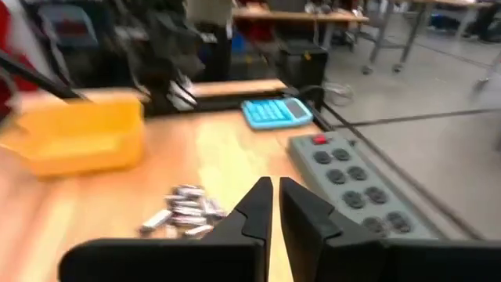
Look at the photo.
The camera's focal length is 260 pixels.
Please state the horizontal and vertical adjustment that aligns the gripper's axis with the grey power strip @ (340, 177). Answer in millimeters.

Move the gripper 130 mm right and 140 mm down.

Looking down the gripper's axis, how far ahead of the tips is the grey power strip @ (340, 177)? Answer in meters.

Around 0.266 m forward.

